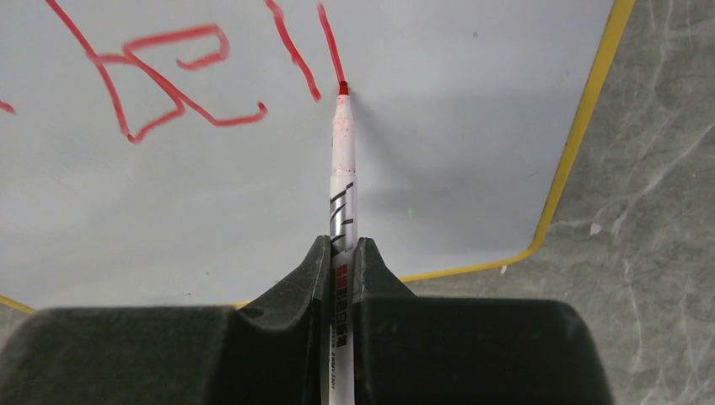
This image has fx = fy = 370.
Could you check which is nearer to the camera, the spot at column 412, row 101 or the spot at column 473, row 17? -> The spot at column 473, row 17.
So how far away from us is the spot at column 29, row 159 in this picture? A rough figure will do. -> 151 mm.
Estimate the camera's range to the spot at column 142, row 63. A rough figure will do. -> 124 mm.
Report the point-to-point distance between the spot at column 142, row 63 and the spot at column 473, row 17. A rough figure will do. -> 114 mm.
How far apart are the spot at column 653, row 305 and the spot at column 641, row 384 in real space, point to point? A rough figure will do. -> 59 mm.
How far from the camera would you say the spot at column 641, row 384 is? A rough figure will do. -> 271 mm.
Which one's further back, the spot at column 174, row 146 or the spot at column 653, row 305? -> The spot at column 653, row 305.
